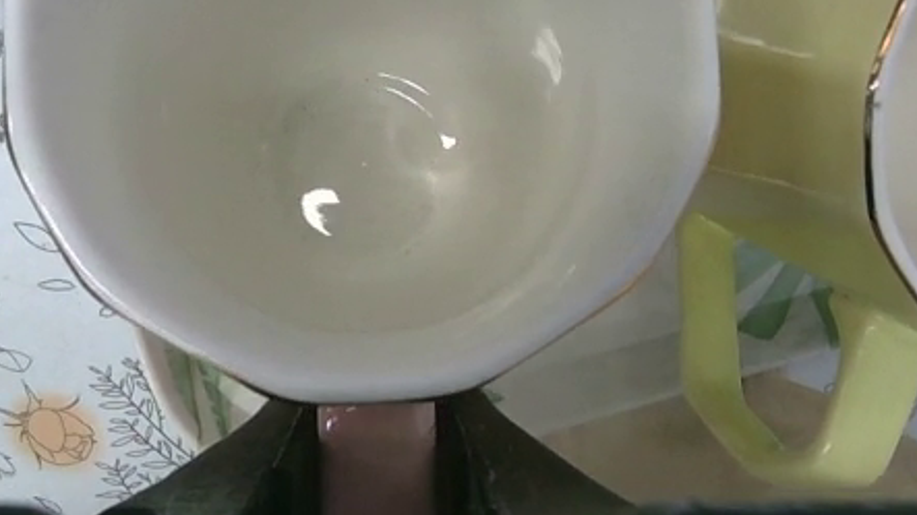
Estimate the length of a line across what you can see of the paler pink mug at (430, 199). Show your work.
True size ≈ 7.9 cm
Endpoints: (36, 199), (686, 199)
Size in pixels = 686 − 36 = 650 px
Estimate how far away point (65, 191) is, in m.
0.10
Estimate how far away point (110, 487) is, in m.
0.23
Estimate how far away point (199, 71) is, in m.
0.12
